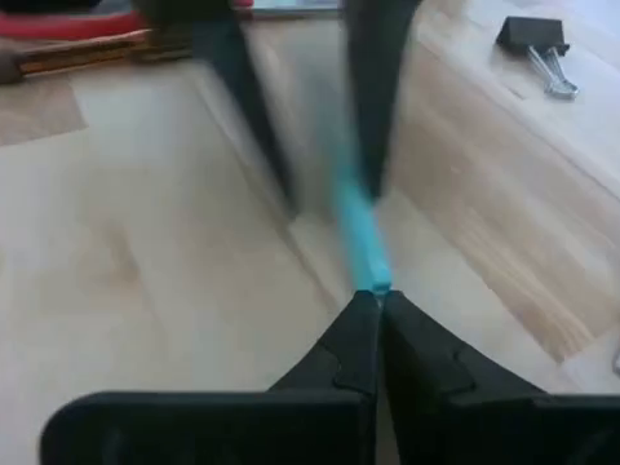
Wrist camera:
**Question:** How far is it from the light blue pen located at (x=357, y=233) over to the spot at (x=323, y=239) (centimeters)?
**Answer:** In the real scene, the light blue pen located at (x=357, y=233) and the spot at (x=323, y=239) are separated by 1 cm, point to point.

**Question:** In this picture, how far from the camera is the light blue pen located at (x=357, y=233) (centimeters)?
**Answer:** From the lens, the light blue pen located at (x=357, y=233) is about 13 cm away.

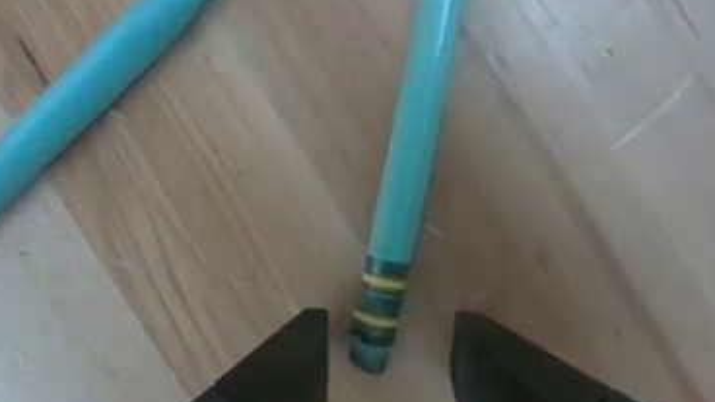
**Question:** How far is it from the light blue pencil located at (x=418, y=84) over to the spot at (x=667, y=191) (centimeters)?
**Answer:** In the real scene, the light blue pencil located at (x=418, y=84) and the spot at (x=667, y=191) are separated by 4 cm, point to point.

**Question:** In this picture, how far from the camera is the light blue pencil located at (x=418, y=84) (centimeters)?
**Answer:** From the lens, the light blue pencil located at (x=418, y=84) is about 10 cm away.

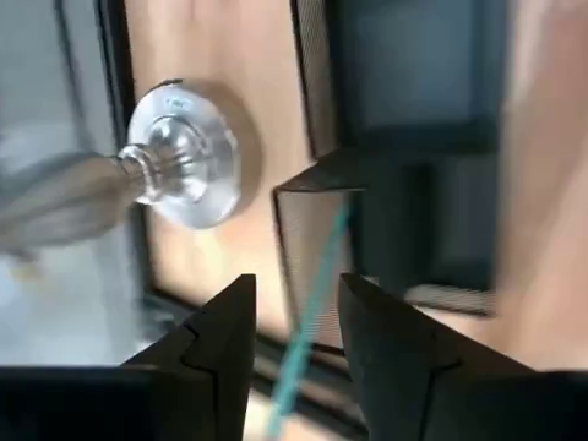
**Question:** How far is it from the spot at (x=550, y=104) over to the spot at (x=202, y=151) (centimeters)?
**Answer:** In the real scene, the spot at (x=550, y=104) and the spot at (x=202, y=151) are separated by 23 cm, point to point.

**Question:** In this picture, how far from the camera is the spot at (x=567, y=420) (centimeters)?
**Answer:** From the lens, the spot at (x=567, y=420) is about 4 cm away.

